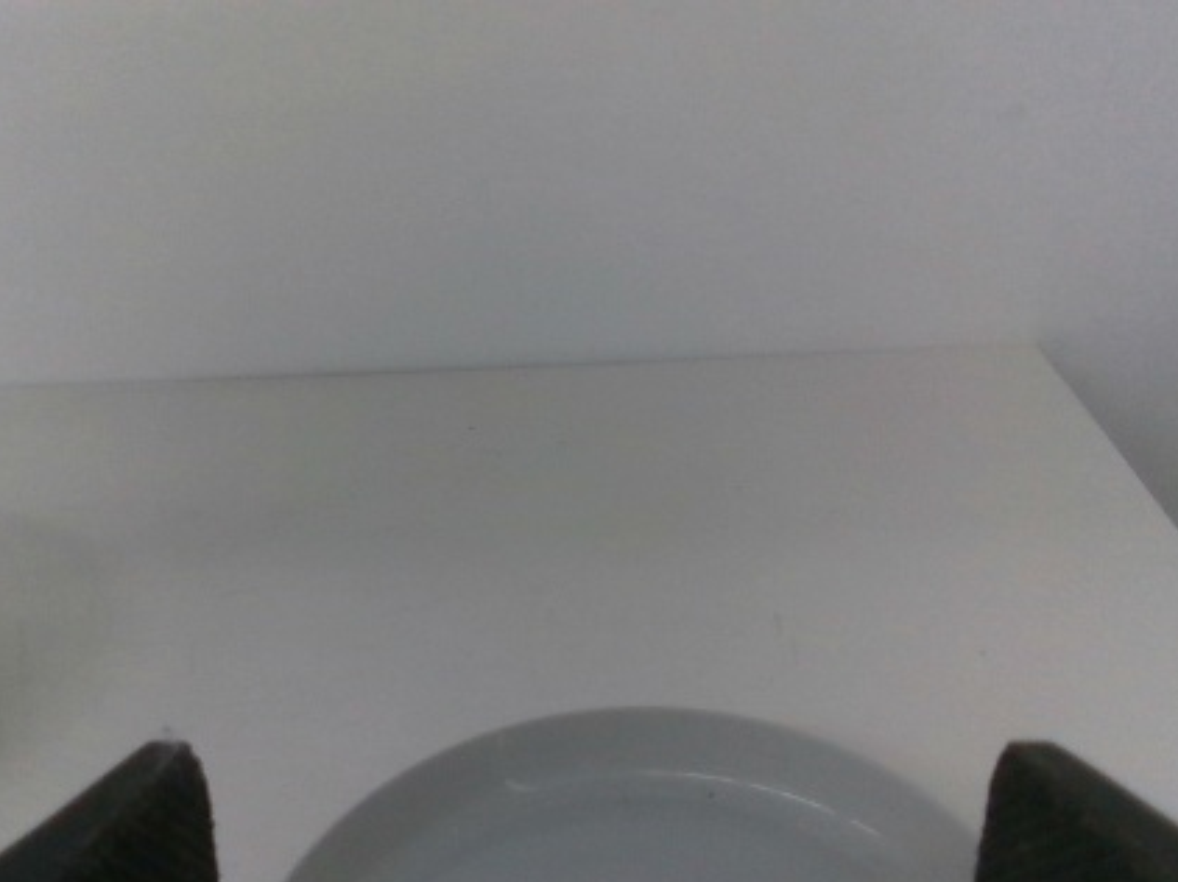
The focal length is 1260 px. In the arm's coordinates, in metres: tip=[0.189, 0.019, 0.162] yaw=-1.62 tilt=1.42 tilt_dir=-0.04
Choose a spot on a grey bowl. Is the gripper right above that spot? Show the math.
Grey bowl: at (612, 866)
Going straight down, the gripper lands: below the picture
Offset right in the picture: about 0.010 m
Offset up in the picture: about 0.164 m
Picture right, in the arm's axes = (cos(yaw), sin(yaw)) = (cos(-1.62), sin(-1.62)) = (-0.049, -0.999)
Picture up, in the arm's axes = (-sin(yaw), cos(yaw)) = (0.999, -0.049)
Move = offset right * picture right + offset up * picture up = 0.010 * (-0.049, -0.999) + 0.164 * (0.999, -0.049) = (0.163, -0.018) m
New position = tip + move = (0.189, 0.019) + (0.163, -0.018) = (0.352, 0.001) m
Length of the move = sqrt(0.163^2 + (-0.018)^2) = 0.164 m
Lined up (within 0.02 m)? 0.164 >= 0.02, so no
